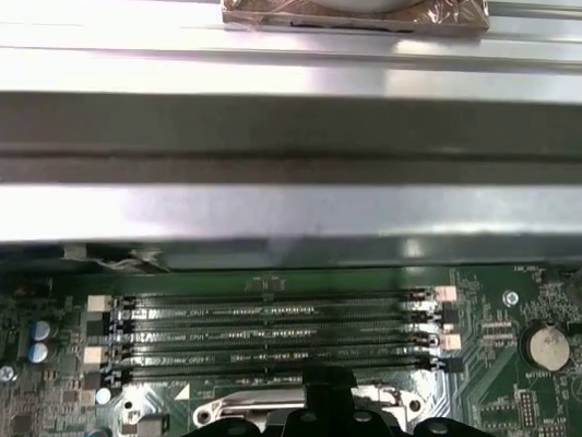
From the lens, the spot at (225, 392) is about 190 mm away.
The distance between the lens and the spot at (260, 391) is 191 mm.
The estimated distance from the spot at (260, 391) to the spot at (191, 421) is 32 mm.
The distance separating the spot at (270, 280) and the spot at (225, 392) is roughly 53 mm.
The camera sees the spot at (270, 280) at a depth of 201 mm.
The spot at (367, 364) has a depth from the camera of 196 mm.
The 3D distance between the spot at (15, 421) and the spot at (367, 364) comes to 152 mm.
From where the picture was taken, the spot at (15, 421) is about 182 mm away.
